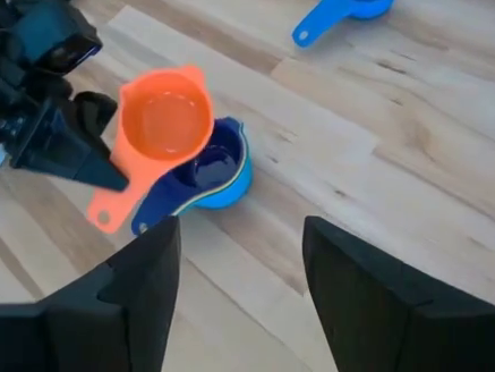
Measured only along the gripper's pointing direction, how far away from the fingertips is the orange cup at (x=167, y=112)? Around 18.3 centimetres forward.
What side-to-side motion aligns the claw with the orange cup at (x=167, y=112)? Something like 4.3 centimetres to the left.
